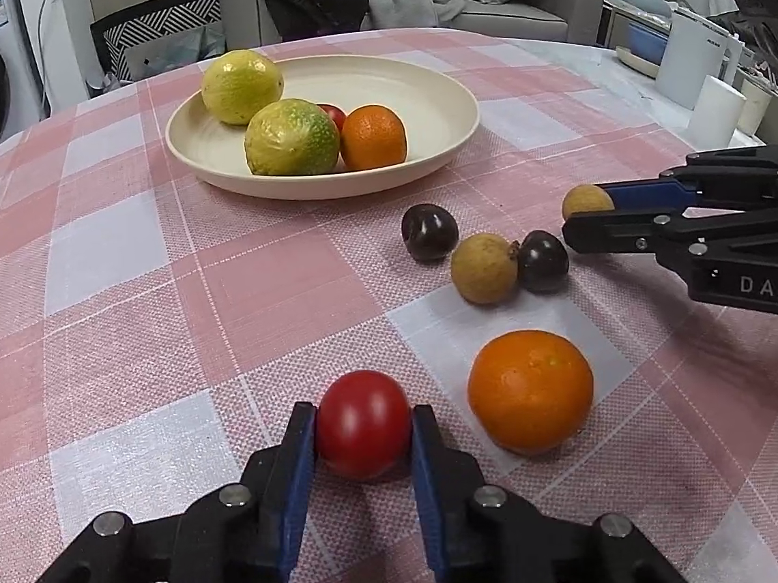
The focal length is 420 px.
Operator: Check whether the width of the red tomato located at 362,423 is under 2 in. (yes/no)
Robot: Yes.
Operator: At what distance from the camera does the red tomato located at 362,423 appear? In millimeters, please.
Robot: 107 mm.
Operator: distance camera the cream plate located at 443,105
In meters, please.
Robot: 0.266 m.
